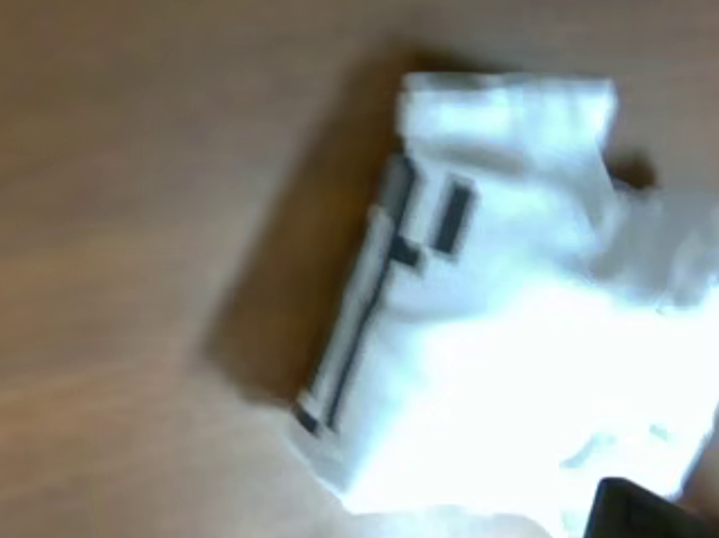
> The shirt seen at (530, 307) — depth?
Approximately 263 millimetres.
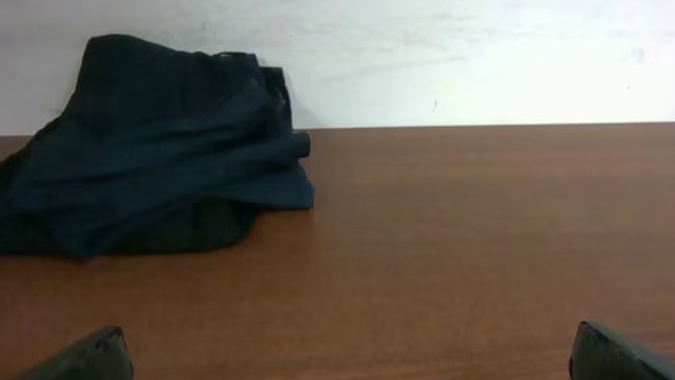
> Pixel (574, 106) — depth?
Approximately 622 millimetres.
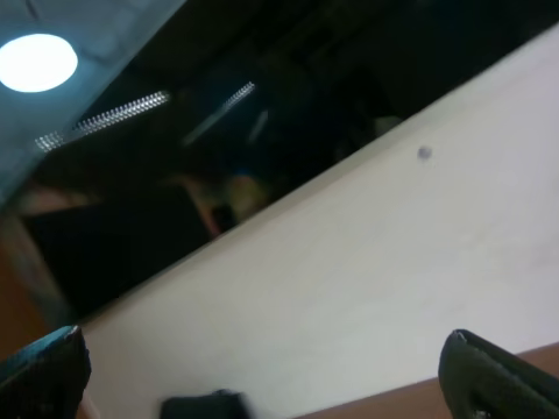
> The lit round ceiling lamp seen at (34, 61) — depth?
Approximately 1094 millimetres.
